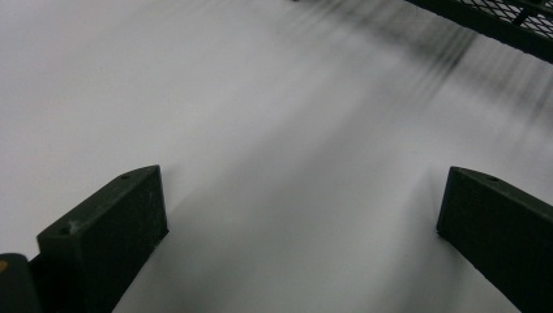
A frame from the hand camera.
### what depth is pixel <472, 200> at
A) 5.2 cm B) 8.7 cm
B

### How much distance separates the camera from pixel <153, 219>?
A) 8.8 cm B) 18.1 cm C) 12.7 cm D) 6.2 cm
A

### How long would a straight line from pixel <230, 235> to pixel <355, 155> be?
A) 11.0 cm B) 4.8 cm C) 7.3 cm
C

